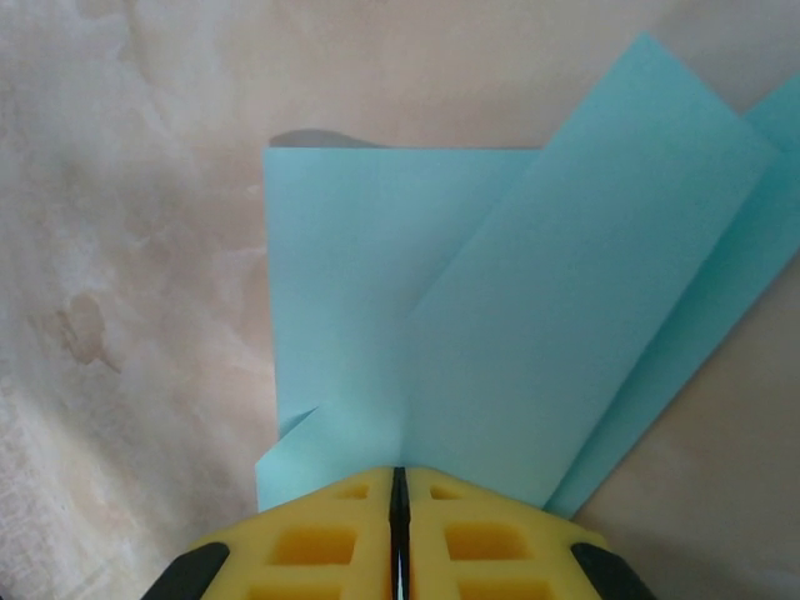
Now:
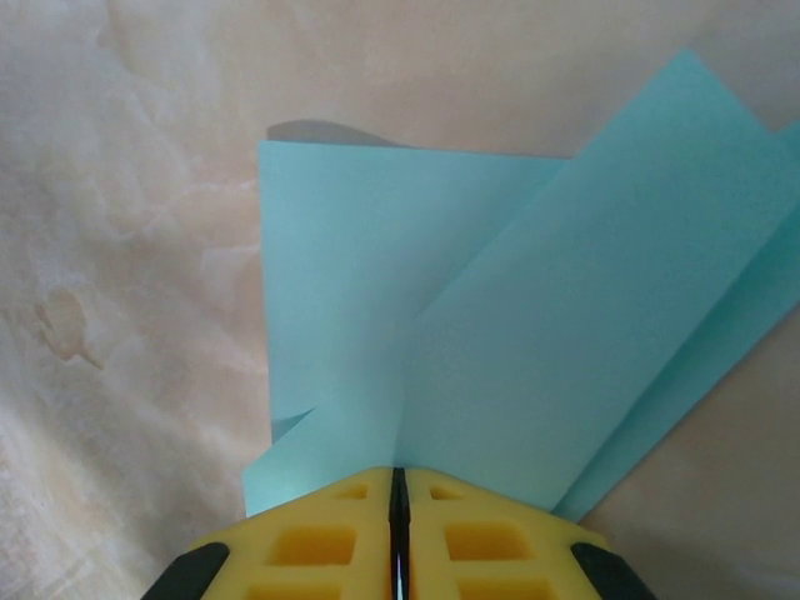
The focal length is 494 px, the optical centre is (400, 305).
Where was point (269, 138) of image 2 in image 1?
[273, 145]
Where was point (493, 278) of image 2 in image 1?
[486, 272]
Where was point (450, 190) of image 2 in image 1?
[444, 187]
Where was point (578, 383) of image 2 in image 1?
[570, 375]
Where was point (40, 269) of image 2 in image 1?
[64, 276]
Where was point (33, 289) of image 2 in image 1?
[57, 296]
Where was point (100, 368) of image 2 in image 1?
[118, 371]
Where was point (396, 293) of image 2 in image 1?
[394, 289]
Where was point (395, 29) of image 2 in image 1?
[390, 34]
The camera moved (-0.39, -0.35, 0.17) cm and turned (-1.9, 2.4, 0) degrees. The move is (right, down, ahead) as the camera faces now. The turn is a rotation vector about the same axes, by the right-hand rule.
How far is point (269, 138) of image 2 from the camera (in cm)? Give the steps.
Match in image 1: (273, 145)
Lens distortion: small
Without the rotation = (273, 145) rotated by (1.9, -2.4, 0) degrees = (249, 125)
Parallax in x = 249 - 269 = -20 px
Pixels from centre = 249 - 400 = -151 px
Depth = (focal length × move right - pixels from centre × move ahead) / parallax = (494 × (-0.39) - (-151) × 0.17) / (-20) = (-192.66 - (-25.67)) / (-20) = -166.99 / (-20) = 8.3 cm
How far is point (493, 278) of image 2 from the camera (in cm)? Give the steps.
Match in image 1: (486, 272)
Lens distortion: small
Without the rotation = (486, 272) rotated by (1.9, -2.4, 0) degrees = (465, 256)
Parallax in x = 465 - 493 = -28 px
Pixels from centre = 465 - 400 = 65 px
Depth = (focal length × move right - pixels from centre × move ahead) / parallax = (494 × (-0.39) - 65 × 0.17) / (-28) = (-192.66 - 11.05) / (-28) = -203.71 / (-28) = 7.3 cm
